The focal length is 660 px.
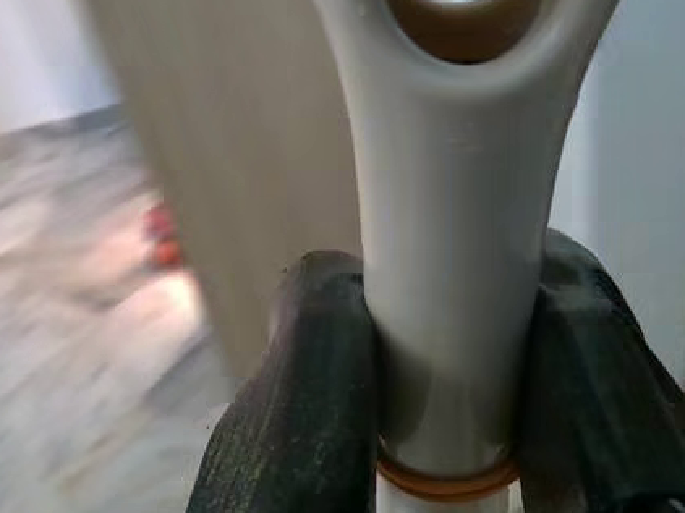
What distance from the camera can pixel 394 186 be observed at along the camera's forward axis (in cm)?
6.7

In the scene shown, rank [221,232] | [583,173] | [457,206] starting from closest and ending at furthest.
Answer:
[457,206] → [583,173] → [221,232]

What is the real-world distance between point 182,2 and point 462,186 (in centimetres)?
92.7

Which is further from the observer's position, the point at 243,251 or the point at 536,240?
the point at 243,251

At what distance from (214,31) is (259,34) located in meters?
0.061

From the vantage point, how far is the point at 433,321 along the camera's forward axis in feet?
0.243

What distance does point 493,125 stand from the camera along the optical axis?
0.060 metres

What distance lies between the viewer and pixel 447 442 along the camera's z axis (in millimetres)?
85

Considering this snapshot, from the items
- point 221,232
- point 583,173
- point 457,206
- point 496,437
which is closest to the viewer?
point 457,206

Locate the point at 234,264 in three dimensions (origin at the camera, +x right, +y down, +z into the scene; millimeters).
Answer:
(-172, 12, 1074)

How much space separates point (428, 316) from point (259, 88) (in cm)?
91.4

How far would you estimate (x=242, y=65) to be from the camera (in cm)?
93.0

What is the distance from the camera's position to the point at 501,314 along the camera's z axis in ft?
0.243

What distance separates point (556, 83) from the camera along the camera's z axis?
6.1 cm

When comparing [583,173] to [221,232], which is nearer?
[583,173]

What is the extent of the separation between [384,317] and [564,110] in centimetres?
3.1

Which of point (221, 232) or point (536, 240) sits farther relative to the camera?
point (221, 232)

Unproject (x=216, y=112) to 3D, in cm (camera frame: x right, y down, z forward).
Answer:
(-17.8, -20.5, 95.0)

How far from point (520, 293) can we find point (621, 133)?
2.071 ft

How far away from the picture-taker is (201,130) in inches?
37.75

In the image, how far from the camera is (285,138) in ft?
3.220

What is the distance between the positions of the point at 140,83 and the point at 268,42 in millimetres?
184

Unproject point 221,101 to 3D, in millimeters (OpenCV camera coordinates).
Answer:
(-171, -220, 945)
